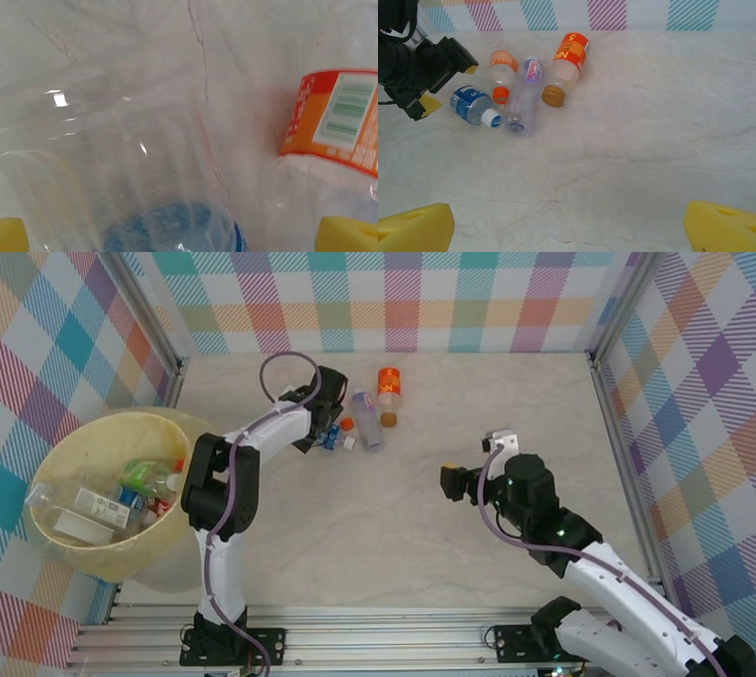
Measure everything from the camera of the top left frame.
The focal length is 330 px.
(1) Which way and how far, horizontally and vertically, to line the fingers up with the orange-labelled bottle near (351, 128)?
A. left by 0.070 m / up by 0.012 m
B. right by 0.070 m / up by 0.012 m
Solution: B. right by 0.070 m / up by 0.012 m
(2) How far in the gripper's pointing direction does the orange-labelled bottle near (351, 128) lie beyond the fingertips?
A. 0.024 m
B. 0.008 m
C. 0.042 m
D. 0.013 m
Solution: C. 0.042 m
